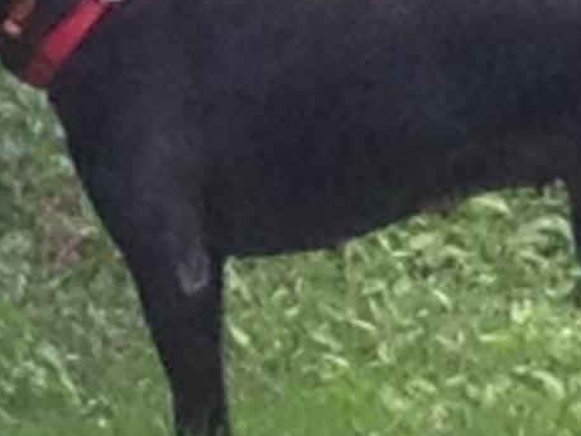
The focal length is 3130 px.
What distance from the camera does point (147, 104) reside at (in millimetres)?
5542

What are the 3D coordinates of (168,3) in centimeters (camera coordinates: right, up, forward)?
(-22, 38, 560)

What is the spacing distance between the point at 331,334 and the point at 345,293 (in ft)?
0.85

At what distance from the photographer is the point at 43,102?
7.16 m

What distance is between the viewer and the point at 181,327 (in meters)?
5.60

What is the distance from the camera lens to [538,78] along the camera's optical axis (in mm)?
5380

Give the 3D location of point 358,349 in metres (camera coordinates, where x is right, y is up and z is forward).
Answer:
(0.14, -0.27, 6.40)

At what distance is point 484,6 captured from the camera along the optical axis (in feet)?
17.7

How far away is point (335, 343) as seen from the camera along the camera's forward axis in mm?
6406

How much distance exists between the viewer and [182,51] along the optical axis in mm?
5581

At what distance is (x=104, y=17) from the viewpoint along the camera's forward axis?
18.2ft

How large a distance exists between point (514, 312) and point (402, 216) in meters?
0.98

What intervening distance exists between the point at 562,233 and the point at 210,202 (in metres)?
1.57

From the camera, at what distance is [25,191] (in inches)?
274

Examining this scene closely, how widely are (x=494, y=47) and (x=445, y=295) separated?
1.39m

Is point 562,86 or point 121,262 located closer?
point 562,86

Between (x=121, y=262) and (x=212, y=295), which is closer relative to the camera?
(x=212, y=295)

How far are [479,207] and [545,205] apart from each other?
0.16m

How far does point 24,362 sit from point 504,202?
154cm

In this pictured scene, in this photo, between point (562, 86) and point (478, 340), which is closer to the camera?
point (562, 86)

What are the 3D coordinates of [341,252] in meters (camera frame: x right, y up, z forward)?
(0.11, -0.07, 6.88)
